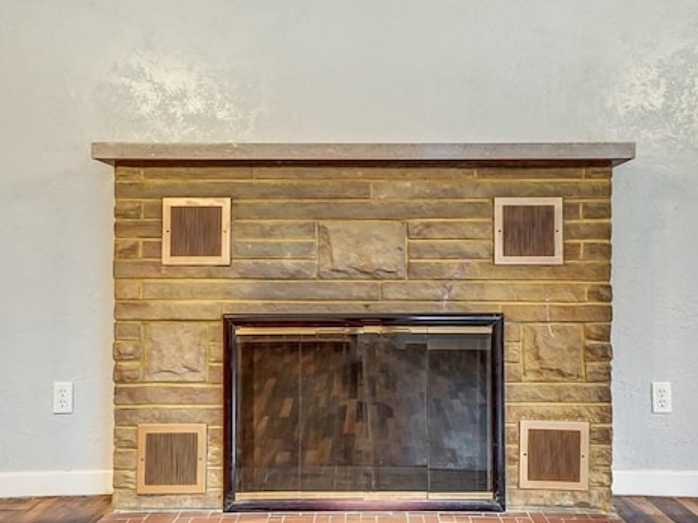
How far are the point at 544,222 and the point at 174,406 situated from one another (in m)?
1.65

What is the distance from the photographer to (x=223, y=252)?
229 centimetres

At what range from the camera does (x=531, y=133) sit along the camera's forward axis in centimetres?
244

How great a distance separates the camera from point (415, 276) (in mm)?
2265

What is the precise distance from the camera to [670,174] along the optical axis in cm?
238

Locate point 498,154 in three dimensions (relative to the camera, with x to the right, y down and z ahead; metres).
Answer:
(0.57, -0.41, 2.14)

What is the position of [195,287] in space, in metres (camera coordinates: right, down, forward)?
(-0.61, 0.10, 2.30)

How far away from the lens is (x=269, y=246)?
2294 mm

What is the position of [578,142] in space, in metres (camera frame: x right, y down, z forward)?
(0.96, -0.50, 2.35)

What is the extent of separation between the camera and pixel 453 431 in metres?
2.24

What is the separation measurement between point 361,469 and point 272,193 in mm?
1160

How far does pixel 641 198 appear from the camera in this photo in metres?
2.39

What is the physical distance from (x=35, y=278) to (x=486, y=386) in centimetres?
195

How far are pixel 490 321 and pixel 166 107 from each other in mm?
1646

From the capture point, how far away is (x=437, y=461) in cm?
224

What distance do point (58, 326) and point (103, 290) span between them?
0.25m

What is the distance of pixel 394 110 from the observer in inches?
97.0

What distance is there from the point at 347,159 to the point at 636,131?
1272 mm
